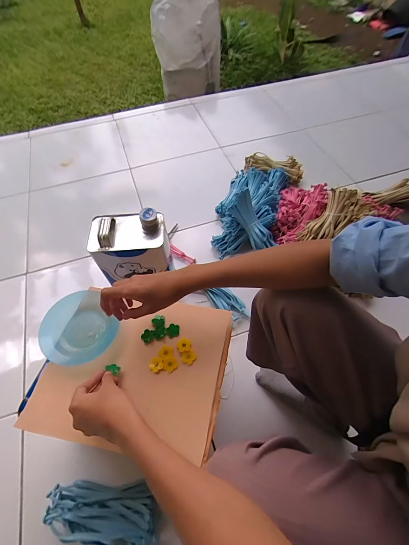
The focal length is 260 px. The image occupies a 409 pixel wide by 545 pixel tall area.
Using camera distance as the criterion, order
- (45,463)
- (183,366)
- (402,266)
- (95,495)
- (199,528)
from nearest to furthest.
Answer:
(199,528)
(402,266)
(183,366)
(95,495)
(45,463)

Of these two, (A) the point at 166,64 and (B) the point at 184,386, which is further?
(A) the point at 166,64

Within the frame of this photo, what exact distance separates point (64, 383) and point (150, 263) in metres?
0.291

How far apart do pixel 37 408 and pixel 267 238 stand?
0.640 m

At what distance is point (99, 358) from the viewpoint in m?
0.427

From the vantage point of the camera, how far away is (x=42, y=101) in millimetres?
1832

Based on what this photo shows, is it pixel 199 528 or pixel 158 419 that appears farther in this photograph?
pixel 158 419

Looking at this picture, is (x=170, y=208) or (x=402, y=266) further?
(x=170, y=208)

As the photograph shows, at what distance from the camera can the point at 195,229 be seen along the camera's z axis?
0.892m

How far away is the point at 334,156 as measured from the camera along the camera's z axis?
128.0cm

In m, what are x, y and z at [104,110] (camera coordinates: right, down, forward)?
(-0.665, -1.084, 1.766)

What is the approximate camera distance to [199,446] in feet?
1.215

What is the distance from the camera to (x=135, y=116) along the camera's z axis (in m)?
1.228

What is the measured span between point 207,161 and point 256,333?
77.8 centimetres

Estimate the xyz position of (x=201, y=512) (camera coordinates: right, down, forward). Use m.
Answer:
(-0.003, 0.206, 0.227)

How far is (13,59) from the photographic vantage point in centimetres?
203.3

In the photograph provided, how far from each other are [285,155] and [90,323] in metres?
1.167

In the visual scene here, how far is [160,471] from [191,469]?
0.098 feet

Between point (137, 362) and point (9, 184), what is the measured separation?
125.8 centimetres

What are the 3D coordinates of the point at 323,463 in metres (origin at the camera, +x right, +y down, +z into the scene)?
(0.146, 0.234, 0.325)

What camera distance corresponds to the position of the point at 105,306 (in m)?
0.394

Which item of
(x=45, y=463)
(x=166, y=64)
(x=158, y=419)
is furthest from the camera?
(x=166, y=64)

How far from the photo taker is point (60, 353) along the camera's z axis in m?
0.428
